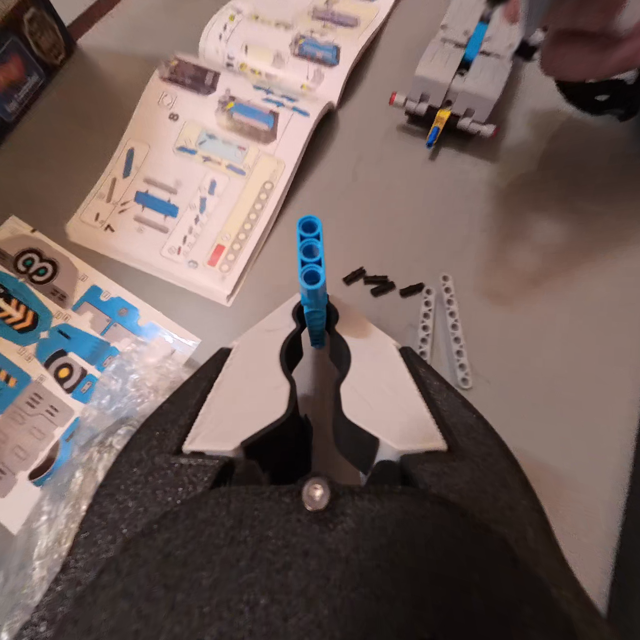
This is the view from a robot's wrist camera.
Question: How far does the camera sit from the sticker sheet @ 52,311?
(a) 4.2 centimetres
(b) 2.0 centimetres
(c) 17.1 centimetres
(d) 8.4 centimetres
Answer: c

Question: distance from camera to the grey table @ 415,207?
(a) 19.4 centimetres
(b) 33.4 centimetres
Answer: a

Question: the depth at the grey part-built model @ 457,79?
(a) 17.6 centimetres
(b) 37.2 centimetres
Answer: a

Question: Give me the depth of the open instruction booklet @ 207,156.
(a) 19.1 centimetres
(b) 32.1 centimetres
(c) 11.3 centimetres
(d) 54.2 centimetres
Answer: a

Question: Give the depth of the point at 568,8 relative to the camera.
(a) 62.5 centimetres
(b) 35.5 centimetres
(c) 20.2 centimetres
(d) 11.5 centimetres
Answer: d

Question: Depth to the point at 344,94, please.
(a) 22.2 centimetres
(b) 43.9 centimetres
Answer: a

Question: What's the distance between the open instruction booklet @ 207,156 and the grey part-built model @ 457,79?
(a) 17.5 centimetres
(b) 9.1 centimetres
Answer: a

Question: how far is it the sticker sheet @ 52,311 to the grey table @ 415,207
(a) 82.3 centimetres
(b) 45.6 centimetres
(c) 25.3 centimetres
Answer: c

